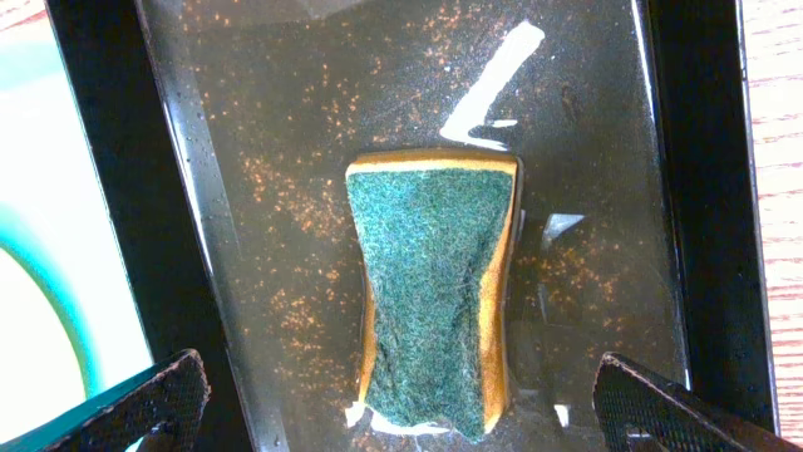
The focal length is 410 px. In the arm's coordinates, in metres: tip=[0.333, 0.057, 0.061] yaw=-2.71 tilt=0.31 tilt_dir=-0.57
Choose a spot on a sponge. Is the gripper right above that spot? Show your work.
Sponge: at (432, 295)
Going straight down, the gripper lands at: (416, 316)
Gap right in the image ≈ 0.006 m
Gap up in the image ≈ 0.007 m
Image right, in the arm's axes = (cos(yaw), sin(yaw)) = (cos(-2.71), sin(-2.71)) = (-0.908, -0.418)
Image up, in the arm's axes = (-sin(yaw), cos(yaw)) = (0.418, -0.908)
Move = gap right × image right + gap up × image up = 0.006 × (-0.908, -0.418) + 0.007 × (0.418, -0.908) = (-0.003, -0.009) m
Goal = tip + move = (0.333, 0.057) + (-0.003, -0.009) = (0.330, 0.048) m
Length of the move = √((-0.003)² + (-0.009)²) = 0.009 m
Lined up (within 0.02 m)? 0.009 < 0.02, so yes
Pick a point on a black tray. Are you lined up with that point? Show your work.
Black tray: at (684, 188)
Going straight down, the gripper lands at: (416, 316)
Gap right in the image ≈ 0.082 m
Gap up in the image ≈ 0.040 m
Image right, in the arm's axes = (cos(yaw), sin(yaw)) = (cos(-2.71), sin(-2.71)) = (-0.908, -0.418)
Image up, in the arm's axes = (-sin(yaw), cos(yaw)) = (0.418, -0.908)
Move = gap right × image right + gap up × image up = 0.082 × (-0.908, -0.418) + 0.040 × (0.418, -0.908) = (-0.058, -0.071) m
Goal = tip + move = (0.333, 0.057) + (-0.058, -0.071) = (0.275, -0.014) m
Length of the move = √((-0.058)² + (-0.071)²) = 0.092 m
Lined up (within 0.02 m)? 0.092 ≥ 0.02, so no
